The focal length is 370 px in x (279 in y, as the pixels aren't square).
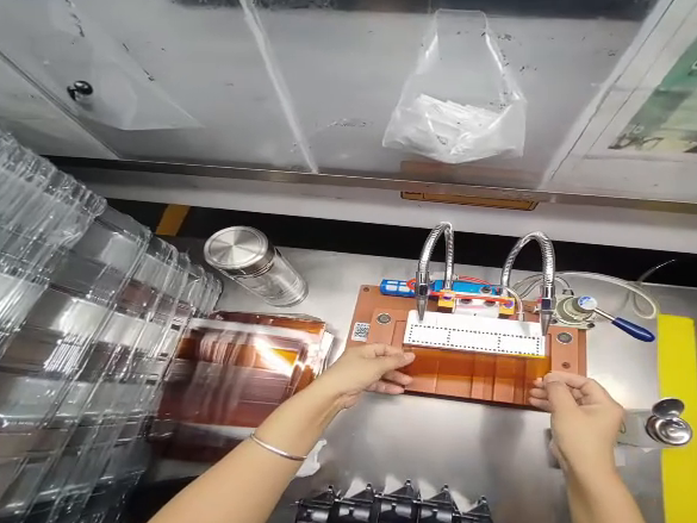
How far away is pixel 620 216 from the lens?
1.386 ft

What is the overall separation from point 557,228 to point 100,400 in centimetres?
58.6

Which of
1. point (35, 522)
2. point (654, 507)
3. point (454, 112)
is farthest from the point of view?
point (654, 507)

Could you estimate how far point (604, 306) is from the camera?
531 millimetres

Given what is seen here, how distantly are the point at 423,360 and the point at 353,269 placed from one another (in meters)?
0.27

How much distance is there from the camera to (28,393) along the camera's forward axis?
334mm

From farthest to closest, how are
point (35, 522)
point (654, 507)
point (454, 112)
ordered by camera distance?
point (654, 507) → point (35, 522) → point (454, 112)

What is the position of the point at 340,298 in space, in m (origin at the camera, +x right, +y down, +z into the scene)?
(-0.011, 0.087, 0.652)

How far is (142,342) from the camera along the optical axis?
0.46m

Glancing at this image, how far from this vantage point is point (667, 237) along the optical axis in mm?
442

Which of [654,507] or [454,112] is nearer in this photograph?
[454,112]

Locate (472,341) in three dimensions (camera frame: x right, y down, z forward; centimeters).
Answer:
(15.1, 12.8, 42.7)

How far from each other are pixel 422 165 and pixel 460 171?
3.6 cm

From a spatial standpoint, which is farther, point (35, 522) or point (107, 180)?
point (107, 180)

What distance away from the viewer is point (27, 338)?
1.090ft

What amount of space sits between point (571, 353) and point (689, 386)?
0.22 meters

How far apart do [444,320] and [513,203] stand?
0.640ft

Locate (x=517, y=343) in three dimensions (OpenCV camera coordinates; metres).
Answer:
(0.203, 0.130, 0.419)

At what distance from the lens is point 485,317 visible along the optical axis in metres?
0.45

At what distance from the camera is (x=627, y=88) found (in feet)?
0.78

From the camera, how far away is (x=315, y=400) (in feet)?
1.15

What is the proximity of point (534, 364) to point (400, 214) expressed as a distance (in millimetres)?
304
